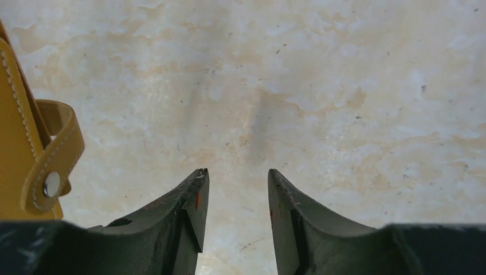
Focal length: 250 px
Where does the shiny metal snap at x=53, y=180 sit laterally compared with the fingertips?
It comes to 0.072 metres left.
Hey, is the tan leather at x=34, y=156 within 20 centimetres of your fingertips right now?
yes
